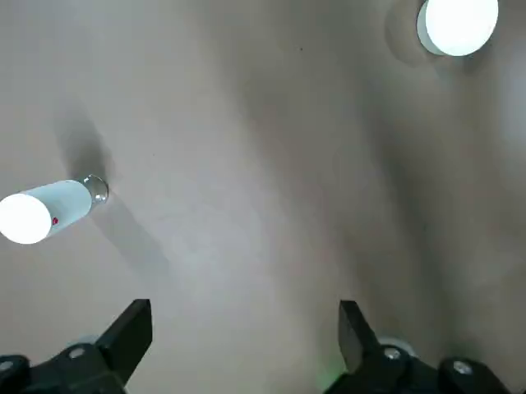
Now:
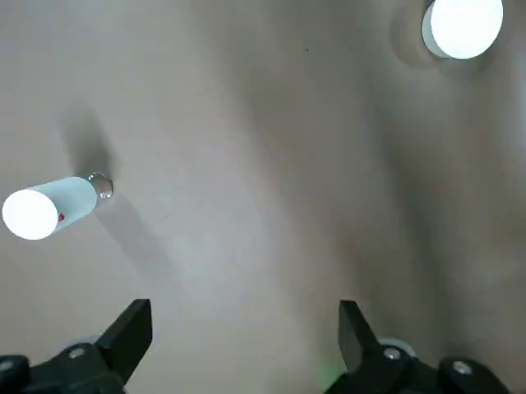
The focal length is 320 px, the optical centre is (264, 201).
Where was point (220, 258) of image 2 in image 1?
[217, 260]
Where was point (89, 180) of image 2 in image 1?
[85, 183]
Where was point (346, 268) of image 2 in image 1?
[344, 268]
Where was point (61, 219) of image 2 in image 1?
[54, 223]
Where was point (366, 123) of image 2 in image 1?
[363, 122]
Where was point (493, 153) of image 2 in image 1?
[490, 151]
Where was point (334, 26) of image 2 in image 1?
[328, 25]
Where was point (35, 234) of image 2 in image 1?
[29, 238]
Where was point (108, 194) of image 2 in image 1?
[104, 197]
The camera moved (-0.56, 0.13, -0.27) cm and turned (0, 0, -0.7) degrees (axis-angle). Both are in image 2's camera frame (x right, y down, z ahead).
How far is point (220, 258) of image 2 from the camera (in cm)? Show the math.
Same point in image 1: (217, 260)
Lens distortion: small
Without the rotation = (217, 260) rotated by (0, 0, 0.7) degrees = (216, 259)
Disparity in x = 216 - 220 = -4 px, too small to triangulate
Estimated depth: about 58.2 cm
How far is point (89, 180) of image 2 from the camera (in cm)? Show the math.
Same point in image 1: (85, 183)
Lens distortion: small
Without the rotation = (85, 183) rotated by (0, 0, 0.7) degrees = (85, 181)
Disparity in x = 85 - 89 = -4 px, too small to triangulate
Estimated depth: about 47.9 cm
